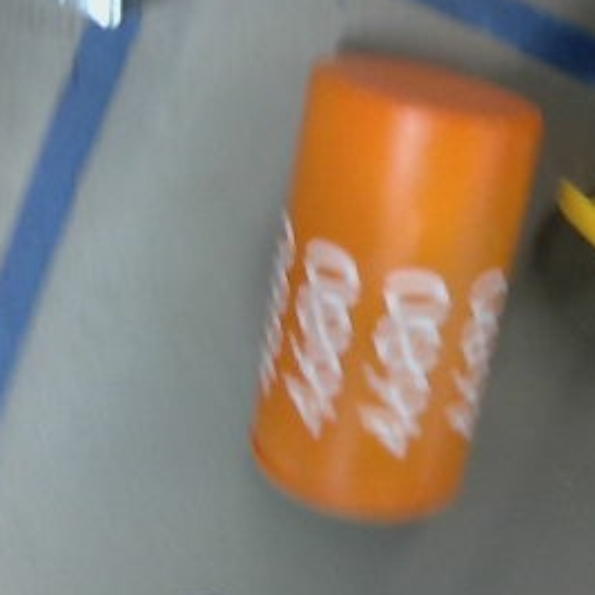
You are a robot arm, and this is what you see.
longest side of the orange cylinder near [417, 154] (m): 0.091
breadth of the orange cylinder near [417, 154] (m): 0.045
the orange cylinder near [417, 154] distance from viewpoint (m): 0.183
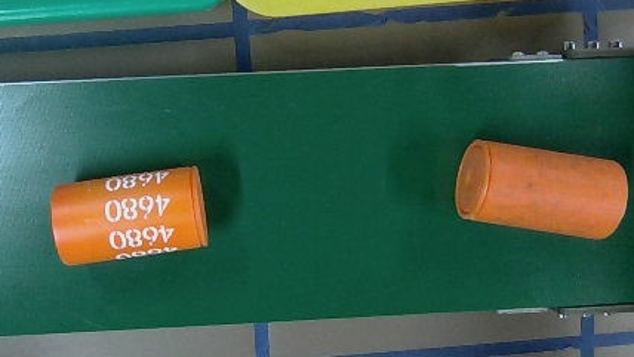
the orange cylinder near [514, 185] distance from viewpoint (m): 0.382
